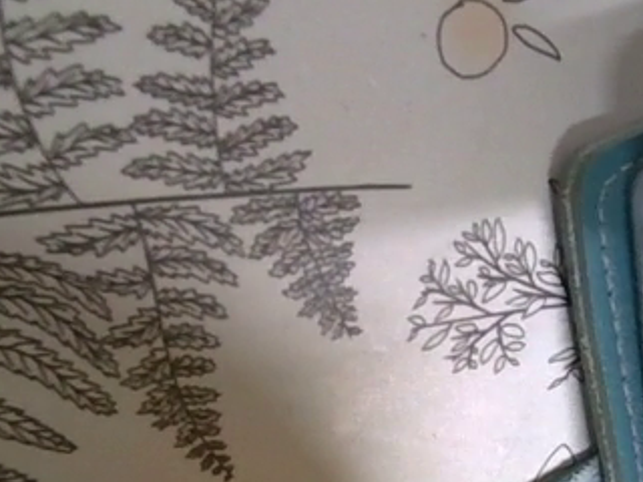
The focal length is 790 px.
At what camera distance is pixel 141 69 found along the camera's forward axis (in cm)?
6.8

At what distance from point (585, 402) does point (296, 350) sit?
1.68 inches

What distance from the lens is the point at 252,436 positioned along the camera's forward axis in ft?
0.259

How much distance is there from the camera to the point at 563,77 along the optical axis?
0.087 m

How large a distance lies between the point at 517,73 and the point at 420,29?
13 millimetres

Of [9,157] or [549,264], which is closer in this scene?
[9,157]

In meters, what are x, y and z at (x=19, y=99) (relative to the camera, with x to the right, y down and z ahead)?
(-0.024, -0.011, 0.065)

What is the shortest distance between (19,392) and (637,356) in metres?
0.068

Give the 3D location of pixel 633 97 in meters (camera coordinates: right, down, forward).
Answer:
(0.037, -0.017, 0.092)

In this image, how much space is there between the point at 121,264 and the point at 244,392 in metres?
0.018

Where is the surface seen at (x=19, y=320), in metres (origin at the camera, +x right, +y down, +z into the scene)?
(-0.026, 0.007, 0.068)

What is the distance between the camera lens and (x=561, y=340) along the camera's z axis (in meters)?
0.095

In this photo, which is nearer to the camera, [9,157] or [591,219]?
[9,157]

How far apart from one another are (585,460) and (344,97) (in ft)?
0.194

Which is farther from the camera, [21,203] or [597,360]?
[597,360]

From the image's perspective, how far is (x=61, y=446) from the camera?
0.071 m

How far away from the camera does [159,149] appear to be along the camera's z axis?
2.76 inches

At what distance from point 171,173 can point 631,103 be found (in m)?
0.055

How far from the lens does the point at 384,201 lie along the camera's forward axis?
0.081 m

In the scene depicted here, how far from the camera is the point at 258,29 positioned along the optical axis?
0.236ft

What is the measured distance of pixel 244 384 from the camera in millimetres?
77
